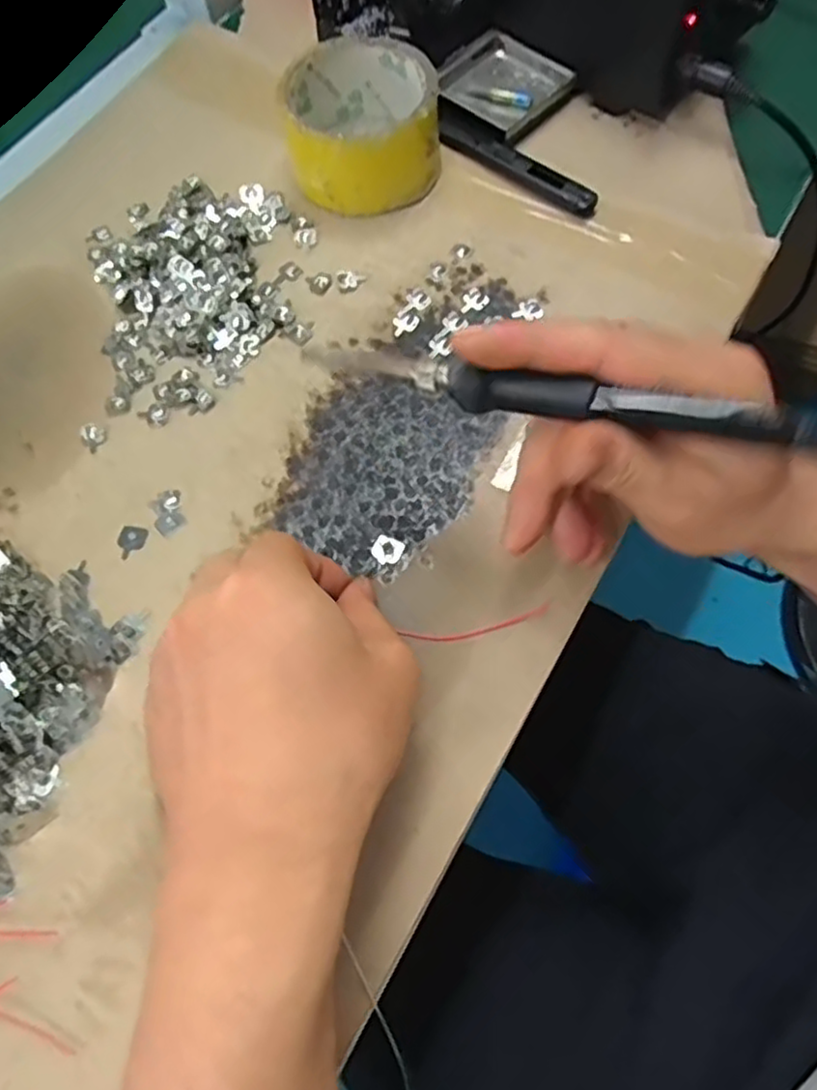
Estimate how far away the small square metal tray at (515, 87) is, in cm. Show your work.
Opposite edges: (455, 53), (550, 114)
True size ≈ 7.0 cm
Size in the image = √((550 − 455)² + (114 − 53)²) = 113 px
Focal length ≈ 690 px
Distance = focal length × true size / size in the image = 690 × 7.0 / 113 = 42.7 cm
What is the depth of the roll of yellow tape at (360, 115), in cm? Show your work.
Opposite edges: (357, 35), (357, 217)
True size ≈ 10.3 cm
Size in the image = 217 − 35 = 182 px
Distance = focal length × true size / size in the image = 690 × 10.3 / 182 = 39.0 cm
